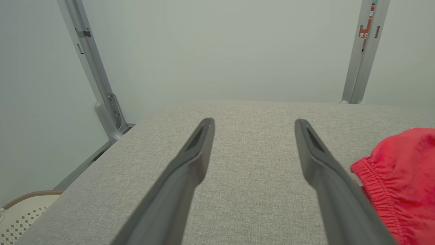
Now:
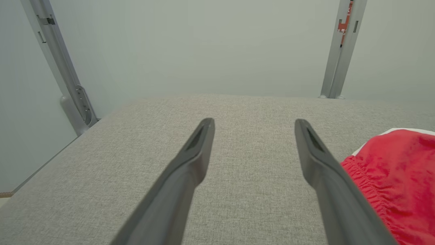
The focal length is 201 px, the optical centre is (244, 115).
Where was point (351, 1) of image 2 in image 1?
[373, 5]
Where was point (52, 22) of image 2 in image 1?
[88, 35]
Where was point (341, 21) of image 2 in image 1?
[363, 26]
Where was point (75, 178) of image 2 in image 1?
[121, 176]
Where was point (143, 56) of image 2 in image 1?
[169, 65]
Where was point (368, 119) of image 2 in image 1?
[393, 124]
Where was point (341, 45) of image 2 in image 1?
[362, 50]
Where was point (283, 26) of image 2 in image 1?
[304, 34]
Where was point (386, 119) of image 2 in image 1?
[412, 124]
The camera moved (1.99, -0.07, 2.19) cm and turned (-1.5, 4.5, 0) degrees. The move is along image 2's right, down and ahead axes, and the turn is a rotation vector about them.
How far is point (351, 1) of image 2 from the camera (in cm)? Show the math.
In image 1: (373, 5)
Lens distortion: small
With the camera's turn undone = (373, 5) rotated by (1.5, -4.5, 0) degrees = (353, 3)
Parallax in x = 353 − 351 = 2 px, too small to triangulate
Depth by eye ≈ 59.2 cm
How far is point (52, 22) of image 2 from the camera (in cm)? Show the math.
In image 1: (88, 35)
Lens distortion: too large to triangulate
Depth by eye ≈ 66.1 cm
